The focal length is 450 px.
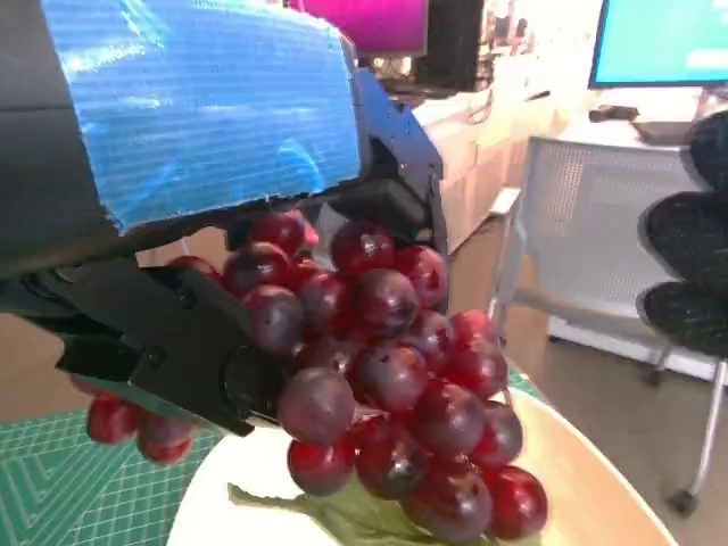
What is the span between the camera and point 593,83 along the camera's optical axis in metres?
1.005

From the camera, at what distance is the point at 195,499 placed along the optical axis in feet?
0.695

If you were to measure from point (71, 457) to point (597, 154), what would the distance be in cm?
90.9

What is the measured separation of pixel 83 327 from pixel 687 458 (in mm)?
1564

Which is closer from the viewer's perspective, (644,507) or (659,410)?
(644,507)

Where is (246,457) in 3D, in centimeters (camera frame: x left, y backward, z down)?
(6.5, -24.9, 10.2)

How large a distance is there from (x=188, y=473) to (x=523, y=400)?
23.3 cm

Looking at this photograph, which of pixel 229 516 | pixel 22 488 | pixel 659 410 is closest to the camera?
pixel 229 516

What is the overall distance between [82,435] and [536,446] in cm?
32.8

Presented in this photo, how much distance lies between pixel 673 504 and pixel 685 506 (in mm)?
25

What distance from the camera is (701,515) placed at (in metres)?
1.074

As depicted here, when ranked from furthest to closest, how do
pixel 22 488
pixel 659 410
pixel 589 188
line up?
pixel 659 410
pixel 589 188
pixel 22 488

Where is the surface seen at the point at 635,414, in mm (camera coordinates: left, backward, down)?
(-844, -1366, 429)

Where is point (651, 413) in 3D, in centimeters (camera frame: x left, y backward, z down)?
(-89.6, -137.0, 42.7)

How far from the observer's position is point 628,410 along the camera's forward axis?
4.548 feet

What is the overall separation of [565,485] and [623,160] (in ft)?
2.444

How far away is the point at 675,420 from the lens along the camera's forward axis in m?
1.346

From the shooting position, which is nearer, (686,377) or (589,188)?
(589,188)

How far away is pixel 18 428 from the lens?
0.342 m

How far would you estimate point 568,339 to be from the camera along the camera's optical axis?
1.721m

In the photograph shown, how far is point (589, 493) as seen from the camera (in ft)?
0.826

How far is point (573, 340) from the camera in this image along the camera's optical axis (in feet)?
5.606

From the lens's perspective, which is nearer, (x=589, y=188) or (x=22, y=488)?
(x=22, y=488)
